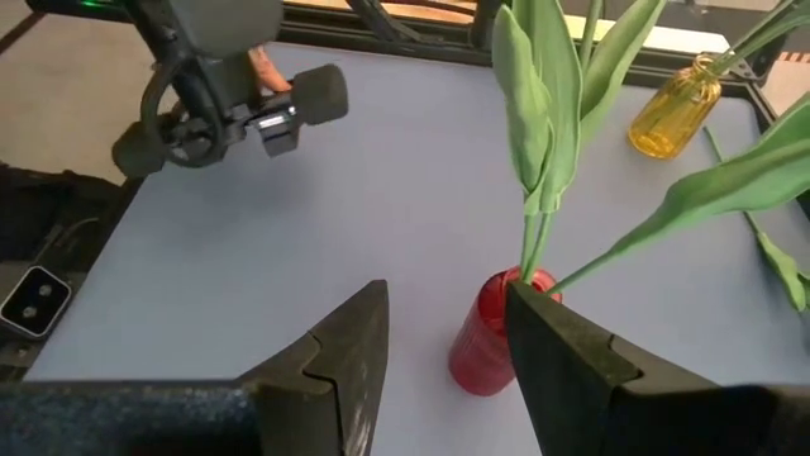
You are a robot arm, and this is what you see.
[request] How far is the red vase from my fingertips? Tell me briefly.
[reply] approx 187 mm
